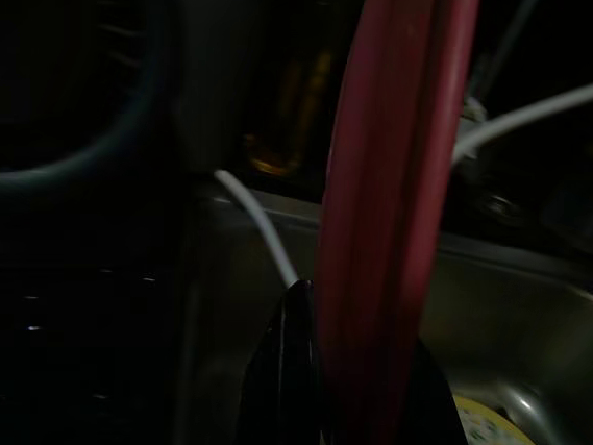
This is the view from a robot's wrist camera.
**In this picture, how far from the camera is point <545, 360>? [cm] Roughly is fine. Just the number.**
47

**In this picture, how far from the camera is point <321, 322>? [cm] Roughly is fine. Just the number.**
8

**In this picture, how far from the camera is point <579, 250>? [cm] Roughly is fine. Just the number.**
46

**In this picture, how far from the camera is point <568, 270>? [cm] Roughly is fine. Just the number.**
44

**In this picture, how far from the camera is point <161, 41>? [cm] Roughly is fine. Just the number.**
17

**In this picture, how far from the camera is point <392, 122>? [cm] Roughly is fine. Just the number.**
7

